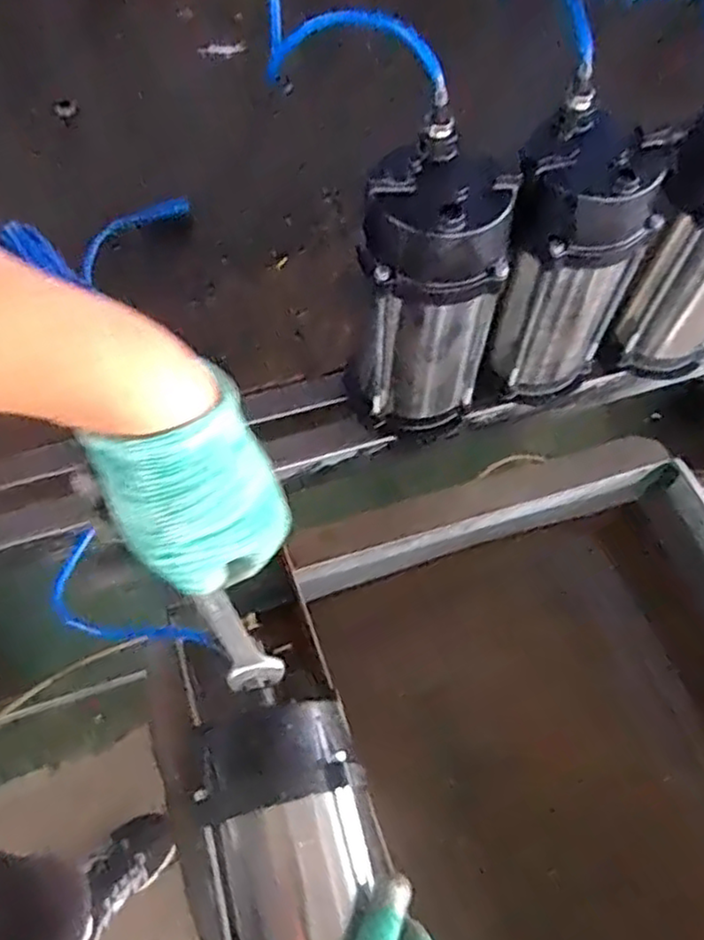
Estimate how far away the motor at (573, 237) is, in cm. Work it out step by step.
Opposite edges: (597, 110), (539, 402)
Actual size ≈ 28.2 cm
Size in pixels = √((597 - 539)² + (402 - 110)²) = 298 px
Focal length ≈ 690 px
Distance from the camera = focal length · actual size / size in pixels = 690 · 28.2 / 298 = 65.3 cm
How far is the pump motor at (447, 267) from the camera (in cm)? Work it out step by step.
Opposite edges: (447, 106), (408, 430)
Actual size ≈ 30.3 cm
Size in pixels = √((447 - 408)² + (430 - 106)²) = 326 px
Distance from the camera = focal length · actual size / size in pixels = 690 · 30.3 / 326 = 64.1 cm
